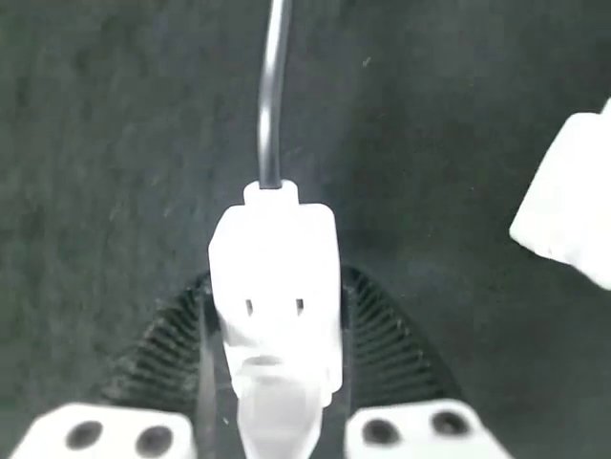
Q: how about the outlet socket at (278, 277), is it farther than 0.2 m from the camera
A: no
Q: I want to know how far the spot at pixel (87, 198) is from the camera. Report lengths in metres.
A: 0.157 m
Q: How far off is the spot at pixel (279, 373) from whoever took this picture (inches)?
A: 4.7 in
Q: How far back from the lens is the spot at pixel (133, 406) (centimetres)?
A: 8.1 cm
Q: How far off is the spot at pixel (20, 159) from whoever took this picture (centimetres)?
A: 15.1 cm
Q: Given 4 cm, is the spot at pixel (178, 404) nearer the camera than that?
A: no
